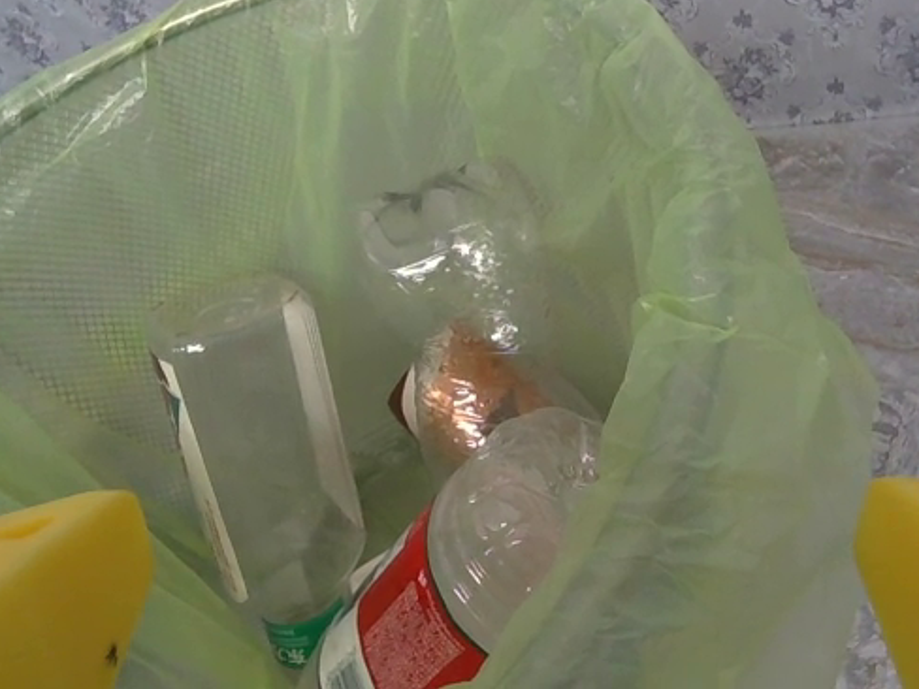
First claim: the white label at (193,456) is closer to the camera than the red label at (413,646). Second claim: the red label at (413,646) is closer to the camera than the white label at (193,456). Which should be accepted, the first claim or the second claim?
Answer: the second claim
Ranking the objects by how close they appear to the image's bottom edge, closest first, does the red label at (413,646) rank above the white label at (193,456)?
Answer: yes
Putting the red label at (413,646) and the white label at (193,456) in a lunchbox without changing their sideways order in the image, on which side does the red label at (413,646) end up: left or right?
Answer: right
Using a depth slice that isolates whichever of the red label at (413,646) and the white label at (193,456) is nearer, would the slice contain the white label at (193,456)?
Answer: no
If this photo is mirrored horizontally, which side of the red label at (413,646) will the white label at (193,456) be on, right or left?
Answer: right
